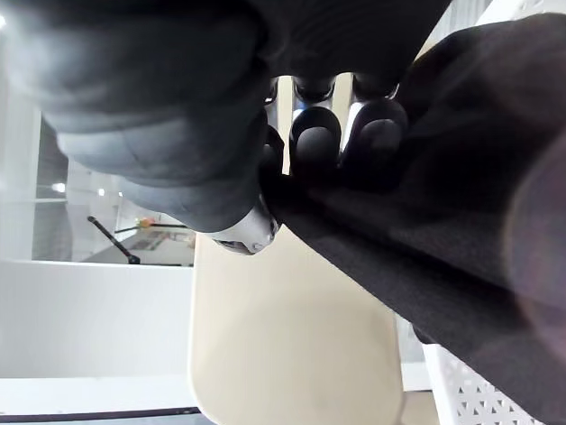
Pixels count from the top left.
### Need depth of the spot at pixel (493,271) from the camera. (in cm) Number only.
6.6

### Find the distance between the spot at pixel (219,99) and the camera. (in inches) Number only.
1.9

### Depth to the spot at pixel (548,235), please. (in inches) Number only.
2.6

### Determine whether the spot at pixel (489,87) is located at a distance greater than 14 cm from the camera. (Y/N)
N.

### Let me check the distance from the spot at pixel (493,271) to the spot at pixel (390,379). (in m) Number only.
0.233

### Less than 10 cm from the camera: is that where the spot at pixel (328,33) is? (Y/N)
Y.

